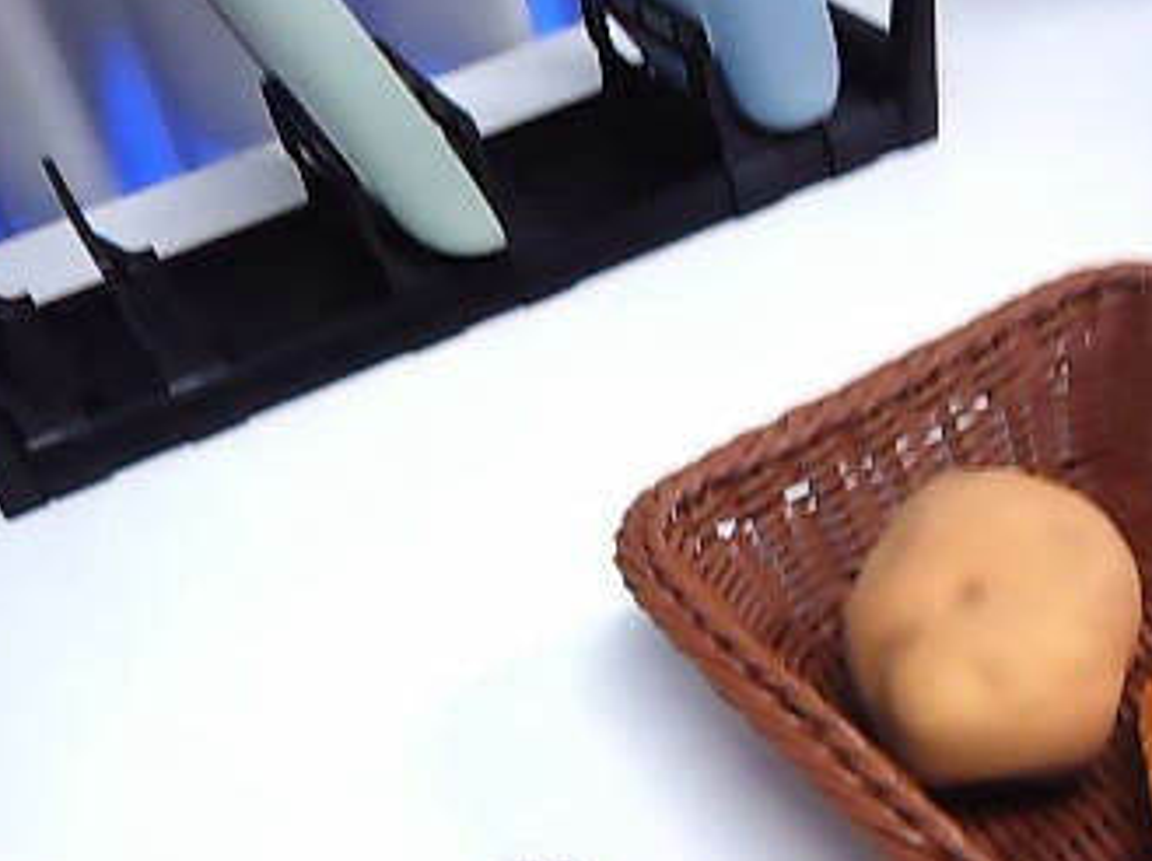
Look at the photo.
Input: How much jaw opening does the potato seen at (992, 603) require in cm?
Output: 6.5 cm.
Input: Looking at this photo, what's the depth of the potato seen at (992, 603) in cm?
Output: 35.8 cm.
